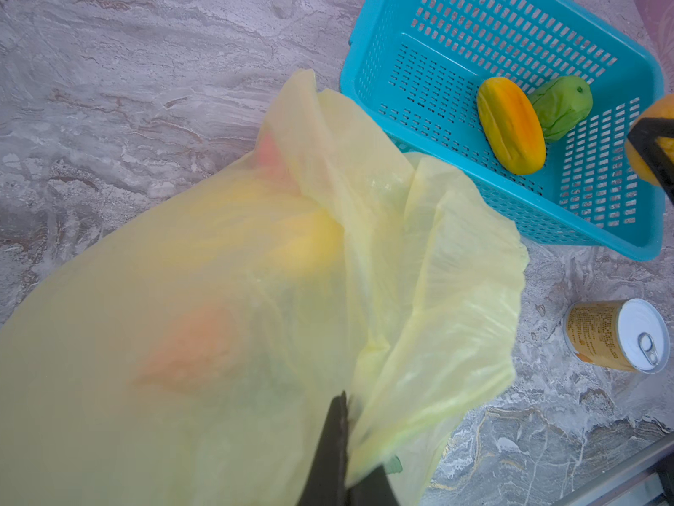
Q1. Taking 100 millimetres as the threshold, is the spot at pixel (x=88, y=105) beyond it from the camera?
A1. Yes

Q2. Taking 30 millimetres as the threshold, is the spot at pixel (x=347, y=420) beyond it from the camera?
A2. Yes

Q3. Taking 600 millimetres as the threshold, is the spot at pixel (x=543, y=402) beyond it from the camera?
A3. No

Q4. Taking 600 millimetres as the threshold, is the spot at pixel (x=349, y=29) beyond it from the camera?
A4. No

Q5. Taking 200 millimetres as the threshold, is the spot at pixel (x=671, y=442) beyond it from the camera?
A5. Yes

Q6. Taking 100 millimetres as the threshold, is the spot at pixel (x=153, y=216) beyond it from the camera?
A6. Yes

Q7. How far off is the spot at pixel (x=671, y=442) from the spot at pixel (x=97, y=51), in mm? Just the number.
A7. 803

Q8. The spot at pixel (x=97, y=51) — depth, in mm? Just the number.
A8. 302

